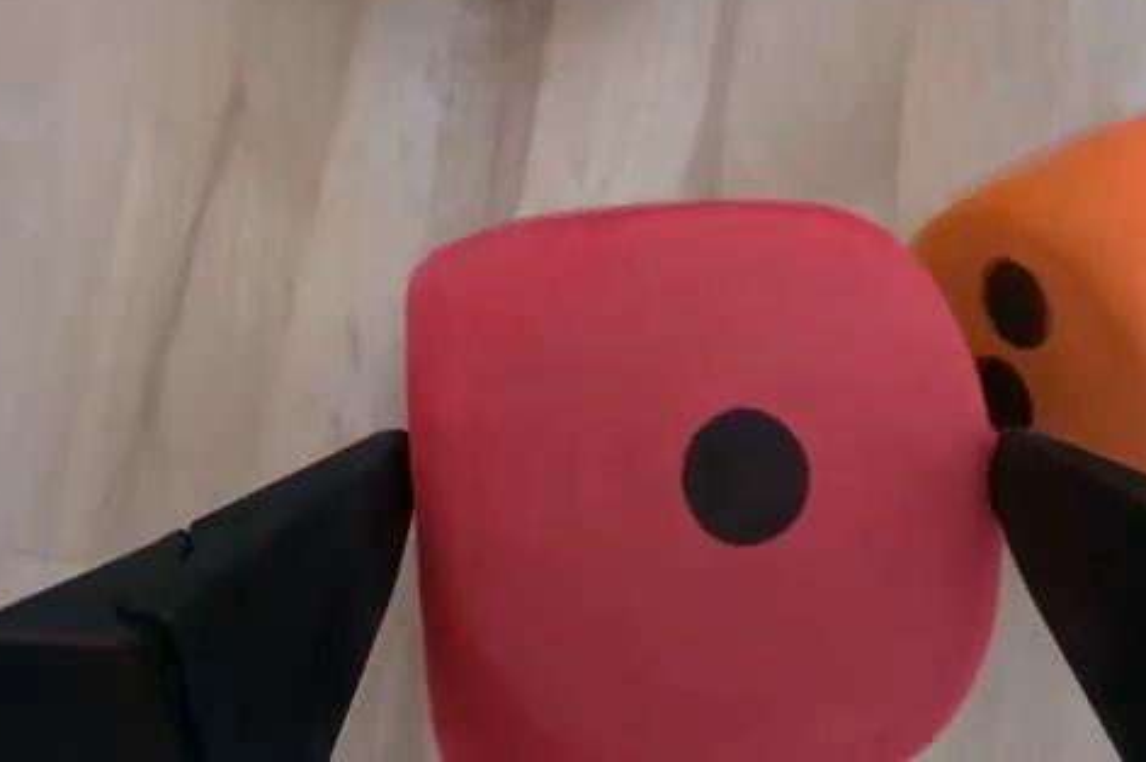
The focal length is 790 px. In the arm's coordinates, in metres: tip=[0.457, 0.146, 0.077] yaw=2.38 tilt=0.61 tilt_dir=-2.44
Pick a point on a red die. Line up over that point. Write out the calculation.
Red die: pixel (705, 435)
Spot straight below the gripper: (707, 466)
Gap right in the picture ≈ -0.002 m
Gap up in the picture ≈ 0.004 m
Picture right, in the arm's axes = (cos(yaw), sin(yaw)) = (cos(2.38), sin(2.38)) = (-0.724, 0.690)
Picture up, in the arm's axes = (-sin(yaw), cos(yaw)) = (-0.690, -0.724)
Move = gap right * picture right + gap up * picture up = -0.002 * (-0.724, 0.690) + 0.004 * (-0.690, -0.724) = (-0.001, -0.004) m
Target = tip + move = (0.457, 0.146) + (-0.001, -0.004) = (0.456, 0.142) m
Length of the move = sqrt((-0.001)^2 + (-0.004)^2) = 0.004 m
Lined up before moving (within 0.02 m)? 0.004 < 0.02, so yes
